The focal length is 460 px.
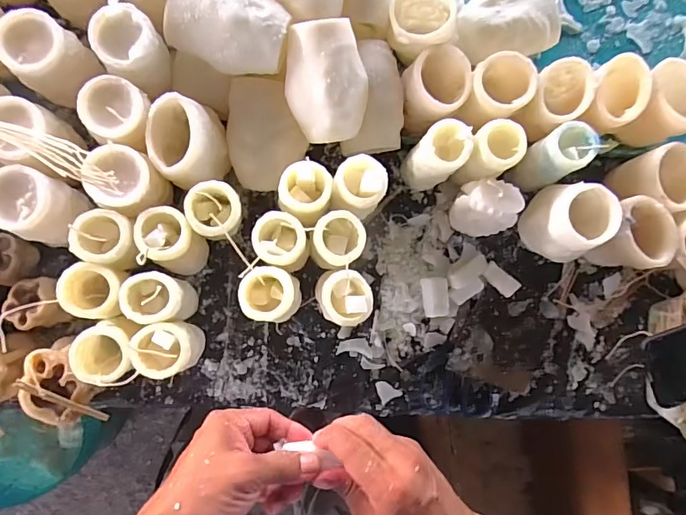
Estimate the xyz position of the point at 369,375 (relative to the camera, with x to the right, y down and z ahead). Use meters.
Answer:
(0.030, 0.138, 0.535)

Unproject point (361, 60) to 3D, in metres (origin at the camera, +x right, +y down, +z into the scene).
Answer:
(0.019, -0.205, 0.476)

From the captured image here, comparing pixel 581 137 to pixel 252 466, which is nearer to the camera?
pixel 252 466

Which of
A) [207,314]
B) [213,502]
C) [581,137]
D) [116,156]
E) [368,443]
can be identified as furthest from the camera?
[207,314]

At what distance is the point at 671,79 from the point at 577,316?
0.926ft

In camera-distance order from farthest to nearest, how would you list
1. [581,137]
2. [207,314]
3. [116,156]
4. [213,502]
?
[207,314] > [581,137] > [116,156] > [213,502]

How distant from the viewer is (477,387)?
1.807 ft

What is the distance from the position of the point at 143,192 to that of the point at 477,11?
1.354ft

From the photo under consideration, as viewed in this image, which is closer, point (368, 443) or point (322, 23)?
point (368, 443)

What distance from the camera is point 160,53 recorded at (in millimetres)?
451

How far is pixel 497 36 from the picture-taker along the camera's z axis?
517 mm

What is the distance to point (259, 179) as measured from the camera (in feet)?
1.624

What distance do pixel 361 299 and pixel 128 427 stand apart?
3.227ft

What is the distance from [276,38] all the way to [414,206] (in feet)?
0.809

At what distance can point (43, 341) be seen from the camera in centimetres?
49.6

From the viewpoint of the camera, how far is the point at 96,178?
0.383 metres

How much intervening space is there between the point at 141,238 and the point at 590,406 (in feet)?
1.788

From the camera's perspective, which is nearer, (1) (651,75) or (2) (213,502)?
(2) (213,502)

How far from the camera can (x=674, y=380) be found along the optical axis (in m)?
0.470

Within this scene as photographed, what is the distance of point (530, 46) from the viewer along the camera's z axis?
535 millimetres

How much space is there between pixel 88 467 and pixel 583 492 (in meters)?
1.086

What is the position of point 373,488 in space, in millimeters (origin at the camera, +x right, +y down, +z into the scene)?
(22, 168, 333)

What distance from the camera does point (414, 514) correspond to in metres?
0.331
